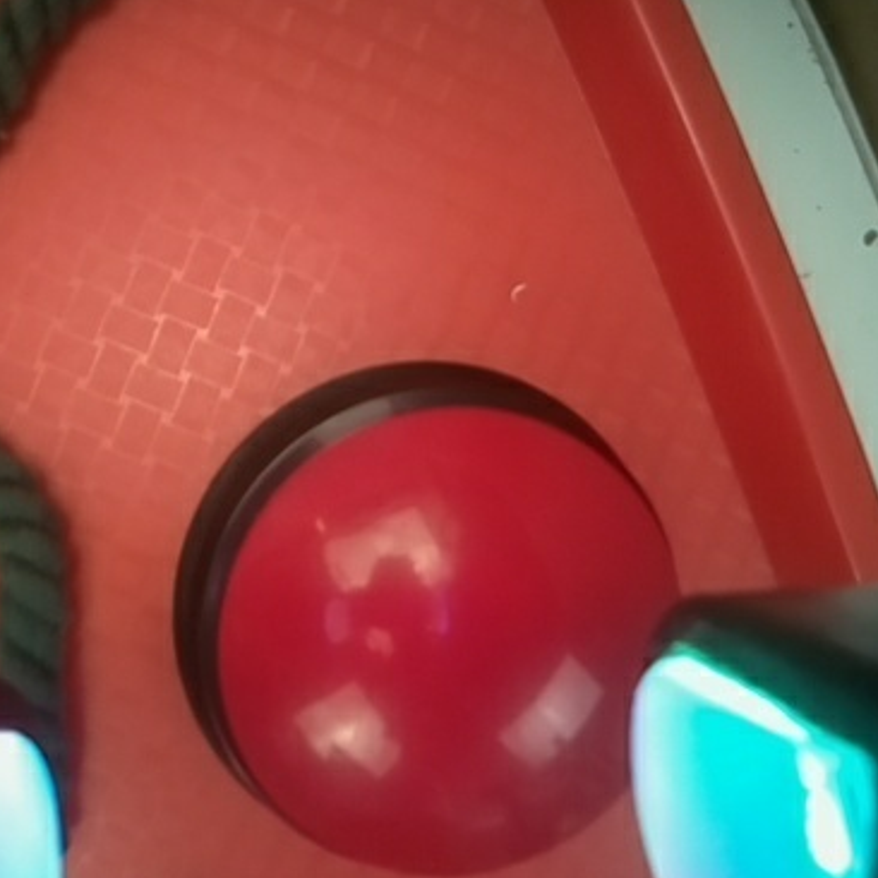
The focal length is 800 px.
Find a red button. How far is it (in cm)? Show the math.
Pixel: (433, 658)
Opposite edges: (375, 865), (499, 409)
Span in the image = sqrt((499 - 375)**2 + (865 - 409)**2) = 473 px
Physical span ~ 7.0 cm
Distance from the camera = focal length * physical span / span in the image = 800 * 7.0 / 473 = 11.8 cm
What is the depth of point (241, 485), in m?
0.126
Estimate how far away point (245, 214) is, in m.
0.145
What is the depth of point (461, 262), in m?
0.150
